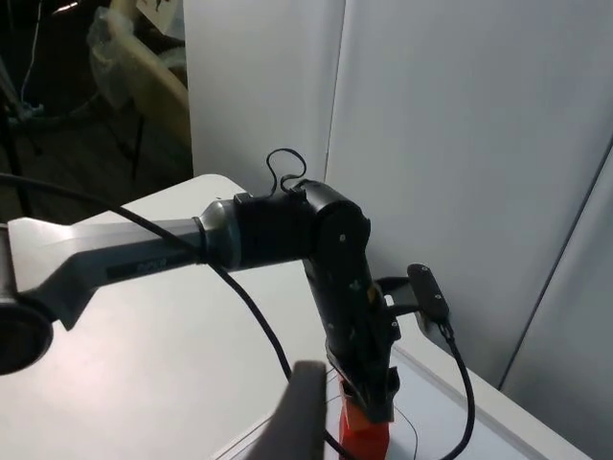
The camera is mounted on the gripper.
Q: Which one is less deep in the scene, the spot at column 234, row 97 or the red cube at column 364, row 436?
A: The red cube at column 364, row 436
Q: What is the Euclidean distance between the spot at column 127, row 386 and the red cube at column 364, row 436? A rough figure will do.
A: About 30 cm
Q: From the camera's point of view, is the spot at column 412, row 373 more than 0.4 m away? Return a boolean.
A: True
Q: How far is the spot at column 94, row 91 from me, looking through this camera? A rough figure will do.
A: About 304 cm
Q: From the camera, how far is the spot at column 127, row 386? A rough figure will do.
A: About 73 cm
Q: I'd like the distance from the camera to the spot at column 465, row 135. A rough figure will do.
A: About 73 cm
